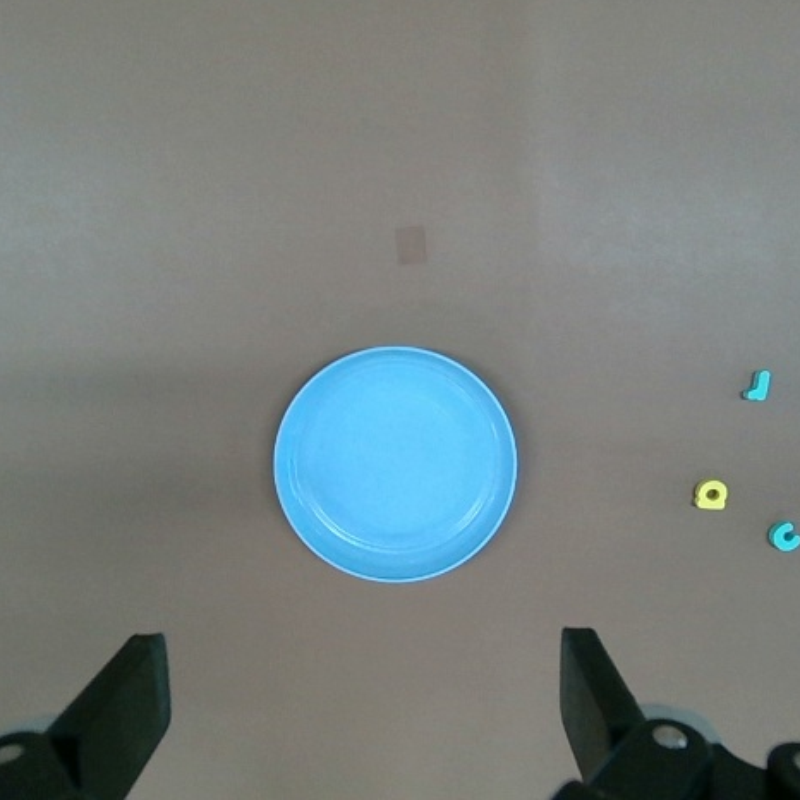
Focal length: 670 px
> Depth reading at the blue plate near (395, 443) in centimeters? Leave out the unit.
56
